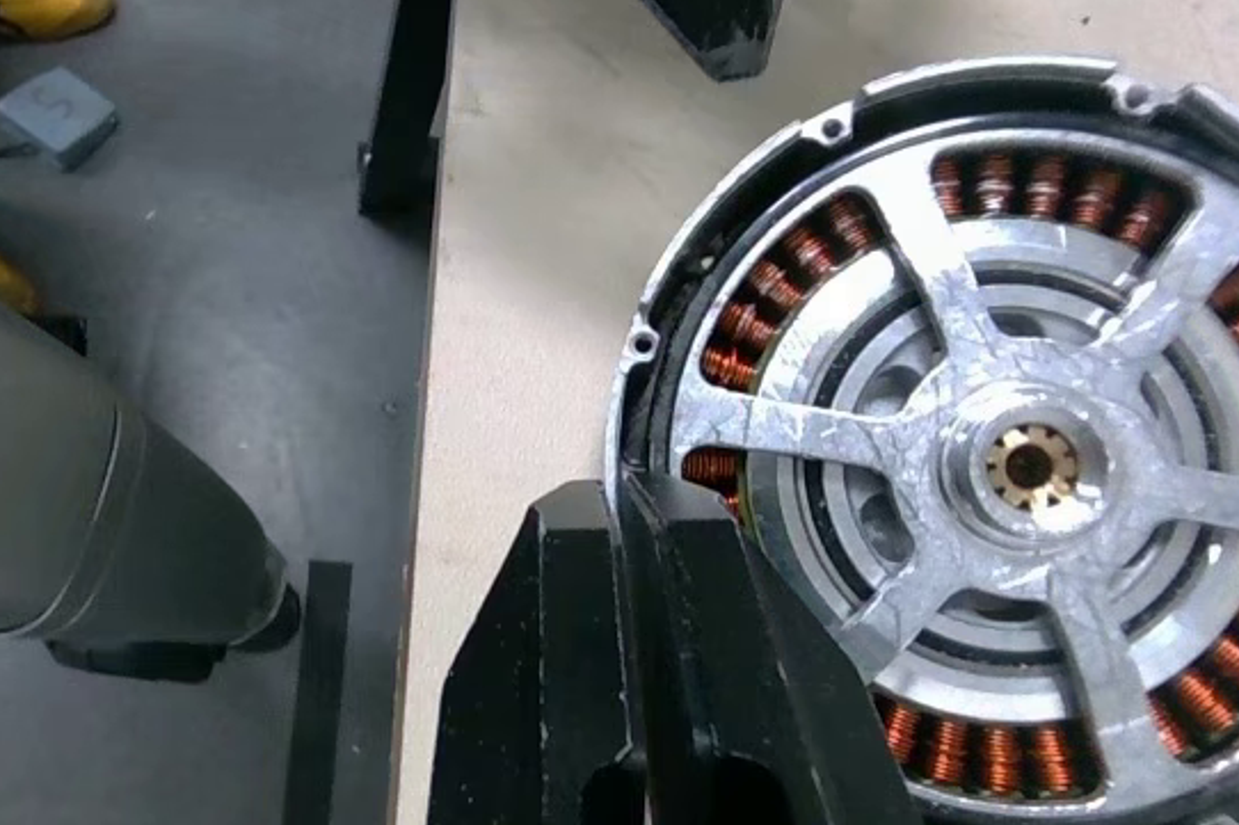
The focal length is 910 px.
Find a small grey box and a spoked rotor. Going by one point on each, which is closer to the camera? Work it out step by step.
Small grey box: at (60, 110), depth ≈ 81.6 cm
Spoked rotor: at (1036, 469), depth ≈ 10.0 cm
Comparison: 10.0 < 81.6
Closer: spoked rotor
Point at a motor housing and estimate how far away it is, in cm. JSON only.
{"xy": [760, 334], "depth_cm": 11.0}
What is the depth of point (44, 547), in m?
0.230
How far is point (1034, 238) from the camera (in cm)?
10.5
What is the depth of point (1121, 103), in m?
0.101
